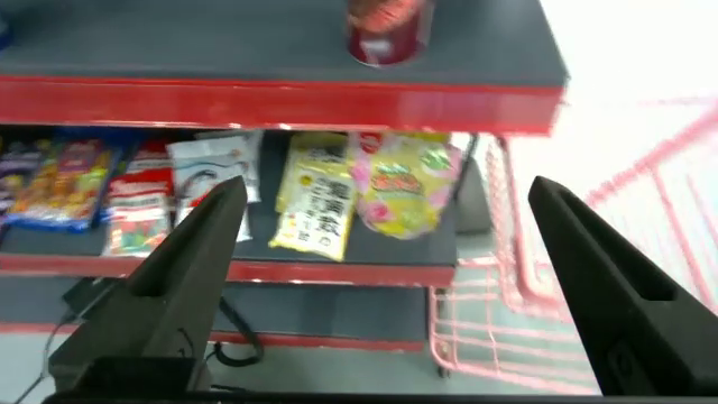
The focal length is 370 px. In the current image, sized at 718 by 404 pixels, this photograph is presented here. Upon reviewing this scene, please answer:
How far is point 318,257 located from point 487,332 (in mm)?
626

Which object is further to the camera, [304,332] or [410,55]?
[304,332]

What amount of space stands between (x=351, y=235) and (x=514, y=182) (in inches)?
12.12

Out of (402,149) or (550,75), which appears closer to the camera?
(550,75)

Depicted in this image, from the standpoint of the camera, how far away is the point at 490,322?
1.028 meters

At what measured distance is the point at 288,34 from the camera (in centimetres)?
31.8

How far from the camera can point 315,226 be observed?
66.5 cm

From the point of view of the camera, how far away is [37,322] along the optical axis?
99.3cm

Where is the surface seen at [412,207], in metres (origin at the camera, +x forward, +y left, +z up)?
(0.608, -0.093, -0.009)

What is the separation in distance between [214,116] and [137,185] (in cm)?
48.2

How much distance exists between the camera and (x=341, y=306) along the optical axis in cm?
101.3

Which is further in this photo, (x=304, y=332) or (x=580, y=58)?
(x=580, y=58)

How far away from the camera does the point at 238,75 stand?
292mm

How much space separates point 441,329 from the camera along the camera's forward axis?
39.71 inches

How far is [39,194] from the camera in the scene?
69.9 cm

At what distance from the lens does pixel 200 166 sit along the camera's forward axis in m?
0.700

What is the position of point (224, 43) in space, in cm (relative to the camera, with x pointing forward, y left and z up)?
(31.2, 11.2, 13.6)

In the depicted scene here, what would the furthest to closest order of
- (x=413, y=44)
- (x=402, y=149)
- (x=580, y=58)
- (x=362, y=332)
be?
(x=580, y=58) → (x=362, y=332) → (x=402, y=149) → (x=413, y=44)

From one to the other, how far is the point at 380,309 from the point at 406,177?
554mm

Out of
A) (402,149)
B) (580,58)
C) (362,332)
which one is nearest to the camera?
(402,149)

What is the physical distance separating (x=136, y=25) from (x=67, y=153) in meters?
0.569

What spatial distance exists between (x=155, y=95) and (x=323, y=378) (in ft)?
3.019

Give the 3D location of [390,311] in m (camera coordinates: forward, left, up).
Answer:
(1.006, -0.096, -0.301)
